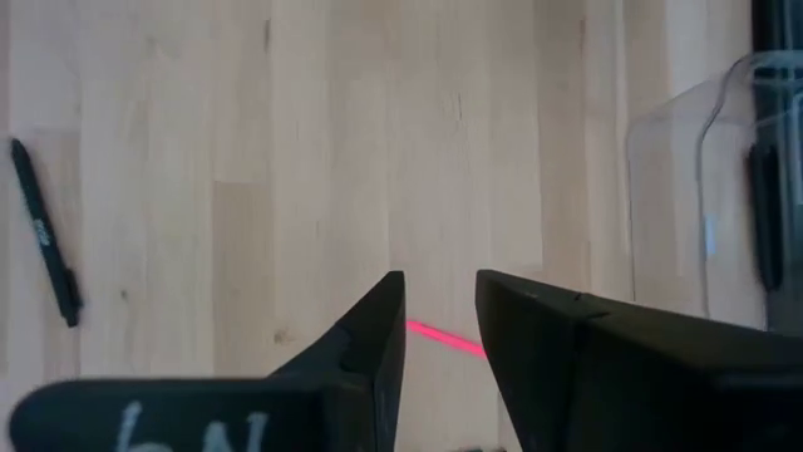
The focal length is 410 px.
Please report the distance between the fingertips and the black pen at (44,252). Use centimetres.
Roughly 33.1 cm.
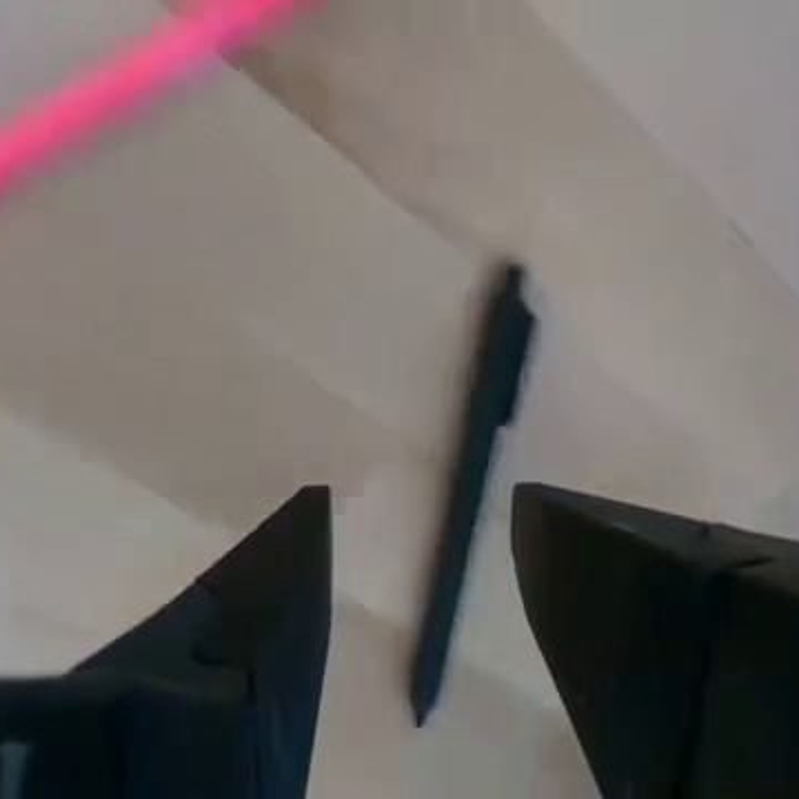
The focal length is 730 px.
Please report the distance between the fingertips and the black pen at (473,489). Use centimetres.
Roughly 9.6 cm.
